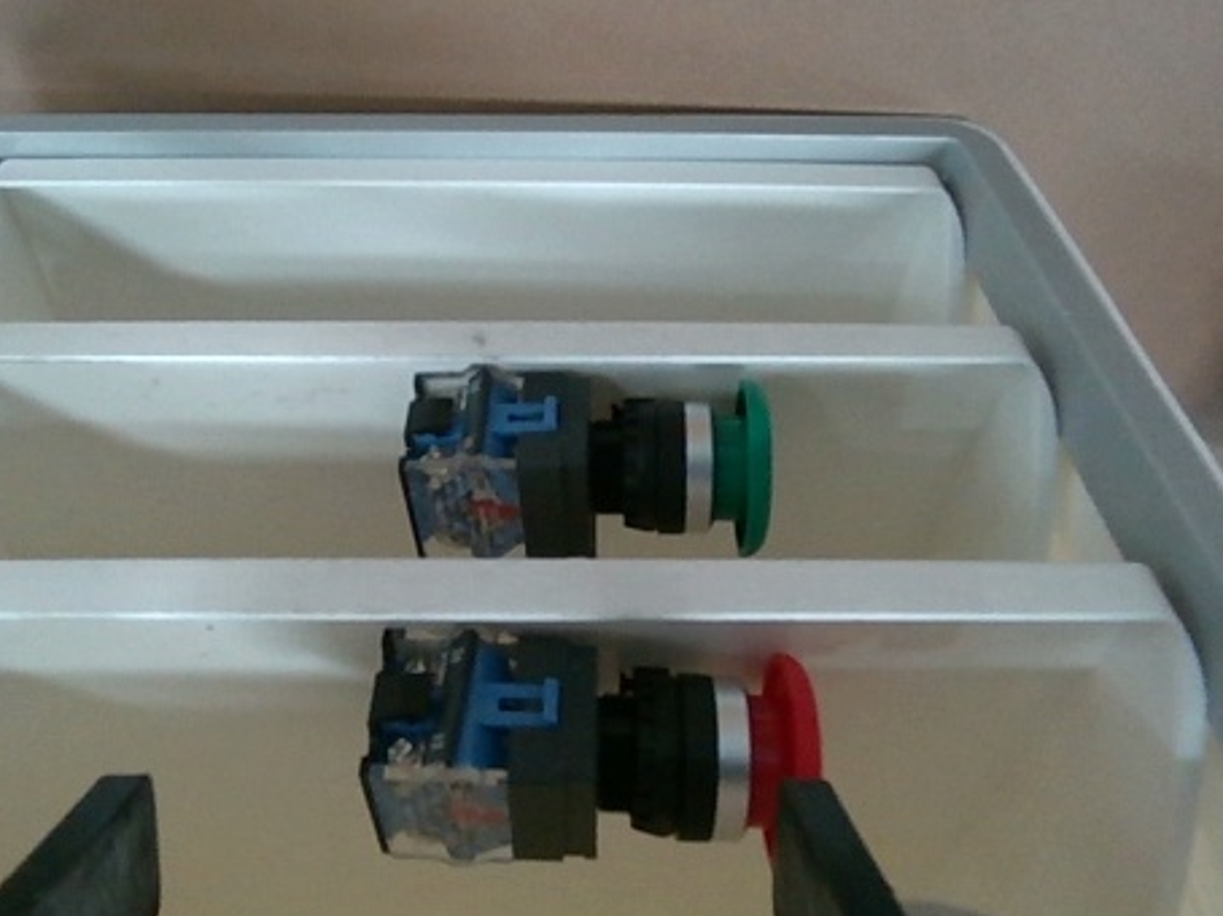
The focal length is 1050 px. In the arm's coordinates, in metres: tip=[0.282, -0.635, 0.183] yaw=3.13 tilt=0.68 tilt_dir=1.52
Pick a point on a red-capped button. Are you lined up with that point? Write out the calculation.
Red-capped button: at (593, 742)
Spot straight below the gripper: (475, 725)
Error right in the picture ≈ 0.020 m
Error up in the picture ≈ -0.002 m
Picture right, in the arm's axes = (cos(yaw), sin(yaw)) = (cos(3.13), sin(3.13)) = (-1.000, 0.012)
Picture up, in the arm's axes = (-sin(yaw), cos(yaw)) = (-0.012, -1.000)
Move = error right × picture right + error up × picture up = 0.020 × (-1.000, 0.012) + (-0.002) × (-0.012, -1.000) = (-0.020, 0.002) m
Goal = tip + move = (0.282, -0.635) + (-0.020, 0.002) = (0.262, -0.633) m
Distance to move = √((-0.020)² + 0.002²) = 0.02010 m
Lined up (within 0.02 m)? 0.02010 ≥ 0.02, so no
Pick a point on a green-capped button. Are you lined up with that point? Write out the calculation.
Green-capped button: at (593, 464)
Spot straight below the gripper: (475, 725)
Error right in the picture ≈ 0.021 m
Error up in the picture ≈ 0.002 m
Picture right, in the arm's axes = (cos(yaw), sin(yaw)) = (cos(3.13), sin(3.13)) = (-1.000, 0.012)
Picture up, in the arm's axes = (-sin(yaw), cos(yaw)) = (-0.012, -1.000)
Move = error right × picture right + error up × picture up = 0.021 × (-1.000, 0.012) + 0.002 × (-0.012, -1.000) = (-0.021, -0.002) m
Goal = tip + move = (0.282, -0.635) + (-0.021, -0.002) = (0.261, -0.637) m
Distance to move = √((-0.021)² + (-0.002)²) = 0.021 m
Lined up (within 0.02 m)? 0.021 ≥ 0.02, so no
